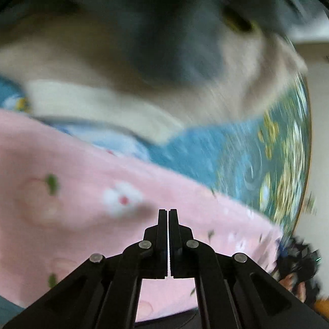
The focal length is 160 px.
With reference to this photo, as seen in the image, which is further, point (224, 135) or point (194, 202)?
point (224, 135)

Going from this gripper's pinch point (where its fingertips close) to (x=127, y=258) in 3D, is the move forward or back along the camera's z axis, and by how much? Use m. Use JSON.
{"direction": "back", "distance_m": 0.064}

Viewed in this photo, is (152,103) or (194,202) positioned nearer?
(152,103)

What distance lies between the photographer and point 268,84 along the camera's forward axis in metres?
0.151

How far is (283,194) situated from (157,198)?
0.494m

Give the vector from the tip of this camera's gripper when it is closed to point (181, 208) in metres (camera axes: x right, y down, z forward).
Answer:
(0.020, 0.010, 0.050)

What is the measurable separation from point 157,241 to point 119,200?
2.86 inches

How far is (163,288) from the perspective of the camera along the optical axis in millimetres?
195

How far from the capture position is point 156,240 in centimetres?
8.6

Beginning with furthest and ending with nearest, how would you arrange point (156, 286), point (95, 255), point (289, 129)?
point (289, 129) → point (156, 286) → point (95, 255)

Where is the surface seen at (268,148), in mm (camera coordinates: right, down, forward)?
(253, -43, 315)

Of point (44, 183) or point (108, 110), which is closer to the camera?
point (44, 183)

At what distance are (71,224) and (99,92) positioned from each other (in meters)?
0.126

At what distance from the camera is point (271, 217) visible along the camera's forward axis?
14.92 inches

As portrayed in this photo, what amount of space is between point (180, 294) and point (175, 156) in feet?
0.843

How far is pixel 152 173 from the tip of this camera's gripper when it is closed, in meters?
0.049

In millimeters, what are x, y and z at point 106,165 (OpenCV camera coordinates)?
(-54, 0, 138)

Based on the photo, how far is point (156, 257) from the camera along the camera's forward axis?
74 mm

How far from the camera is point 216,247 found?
0.216 meters

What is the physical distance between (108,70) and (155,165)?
114 millimetres

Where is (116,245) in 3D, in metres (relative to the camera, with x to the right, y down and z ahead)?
(-0.049, 0.080, 0.137)

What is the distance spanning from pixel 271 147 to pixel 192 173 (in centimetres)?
26.6

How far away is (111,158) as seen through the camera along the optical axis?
5.53 inches

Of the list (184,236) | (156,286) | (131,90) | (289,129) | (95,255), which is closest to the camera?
(95,255)

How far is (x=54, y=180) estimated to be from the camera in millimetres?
113

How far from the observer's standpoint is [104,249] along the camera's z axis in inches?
5.13

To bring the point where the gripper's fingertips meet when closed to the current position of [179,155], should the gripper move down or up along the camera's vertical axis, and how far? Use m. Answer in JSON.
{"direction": "up", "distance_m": 0.054}
